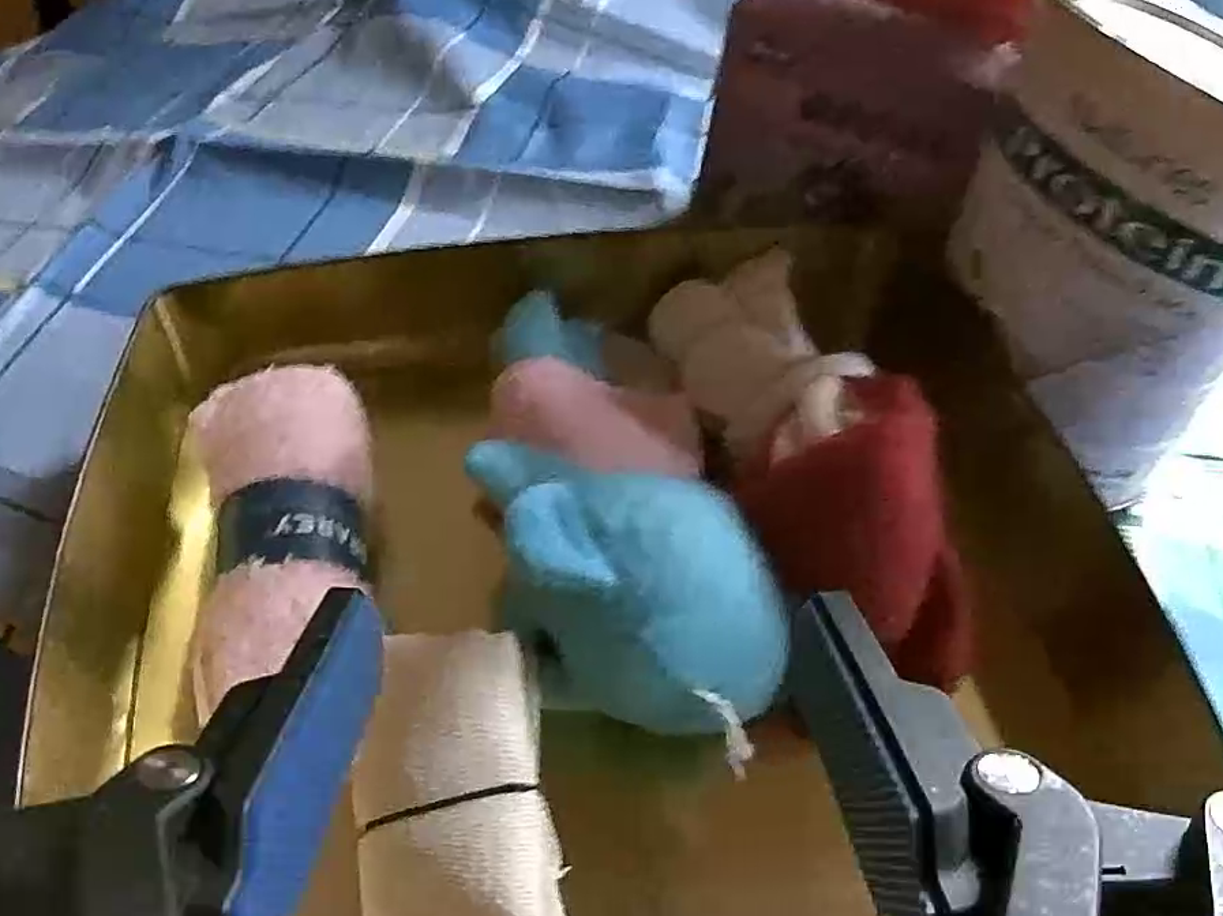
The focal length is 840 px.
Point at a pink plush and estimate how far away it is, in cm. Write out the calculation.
Position in the image: (580, 425)
Endpoints: (494, 388), (702, 451)
Span in the image = √((702 - 494)² + (451 - 388)²) = 217 px
True span ≈ 6.3 cm
Depth = focal length · true span / span in the image = 840 · 6.3 / 217 = 24.4 cm
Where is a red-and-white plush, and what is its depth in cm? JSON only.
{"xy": [852, 481], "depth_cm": 18.1}
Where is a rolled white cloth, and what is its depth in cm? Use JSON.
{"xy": [464, 849], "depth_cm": 14.7}
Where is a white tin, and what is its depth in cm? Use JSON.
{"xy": [1139, 235], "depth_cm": 20.3}
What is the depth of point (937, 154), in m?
0.282
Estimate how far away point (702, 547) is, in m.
0.177
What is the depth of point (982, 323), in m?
0.258
